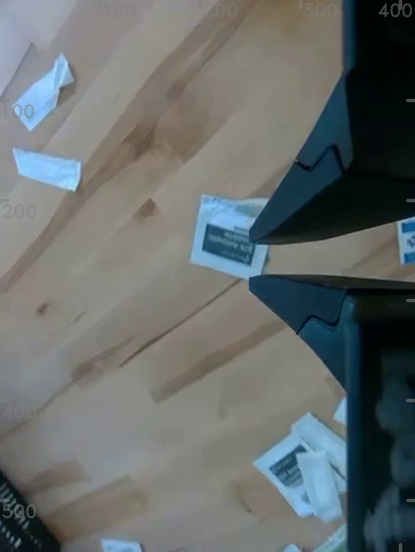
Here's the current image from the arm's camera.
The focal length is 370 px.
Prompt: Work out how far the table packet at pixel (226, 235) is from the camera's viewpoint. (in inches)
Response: 10.0 inches

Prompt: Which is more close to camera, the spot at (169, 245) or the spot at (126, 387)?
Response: the spot at (169, 245)

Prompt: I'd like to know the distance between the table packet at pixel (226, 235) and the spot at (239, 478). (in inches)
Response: 7.9 inches

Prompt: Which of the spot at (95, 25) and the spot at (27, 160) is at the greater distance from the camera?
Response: the spot at (27, 160)

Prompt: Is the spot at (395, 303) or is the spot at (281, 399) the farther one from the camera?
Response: the spot at (281, 399)

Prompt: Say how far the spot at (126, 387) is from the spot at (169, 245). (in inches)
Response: 5.3 inches

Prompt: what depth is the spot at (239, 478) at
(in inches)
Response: 11.9 inches

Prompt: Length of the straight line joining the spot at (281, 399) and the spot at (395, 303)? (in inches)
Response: 9.6 inches

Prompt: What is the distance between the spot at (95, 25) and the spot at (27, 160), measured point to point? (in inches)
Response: 4.4 inches

